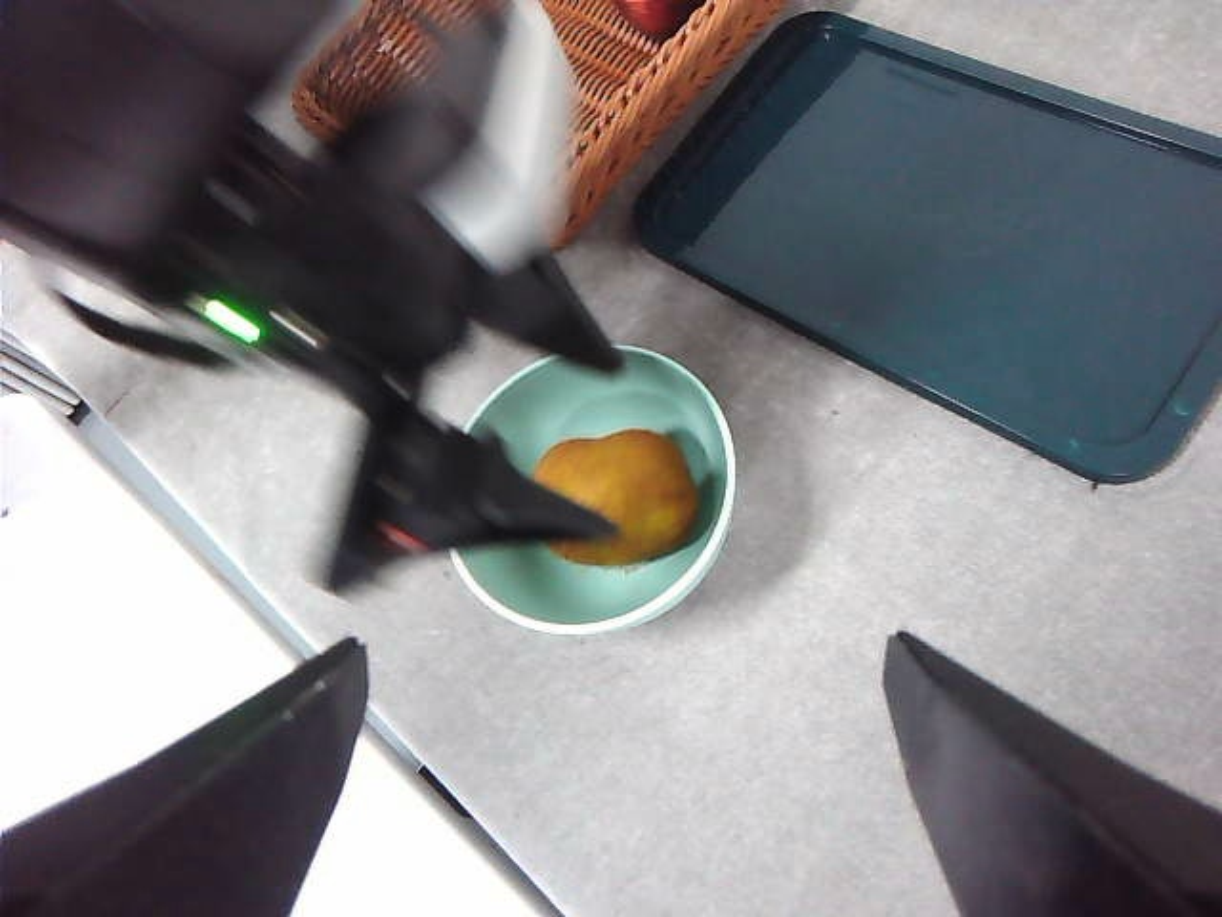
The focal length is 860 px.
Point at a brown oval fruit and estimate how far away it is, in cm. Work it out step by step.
Location: (615, 495)
Edge pixels: (606, 435), (632, 565)
Size in pixels = sqrt((632 - 606)**2 + (565 - 435)**2) = 133 px
Actual size ~ 5.3 cm
Distance from the camera = focal length * actual size / size in pixels = 860 * 5.3 / 133 = 34.3 cm
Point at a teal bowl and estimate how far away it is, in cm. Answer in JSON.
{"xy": [501, 585], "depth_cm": 34.3}
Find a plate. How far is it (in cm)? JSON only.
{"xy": [957, 230], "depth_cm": 39.1}
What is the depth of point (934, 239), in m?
0.393
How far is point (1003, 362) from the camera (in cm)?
36.1
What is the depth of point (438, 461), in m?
0.239
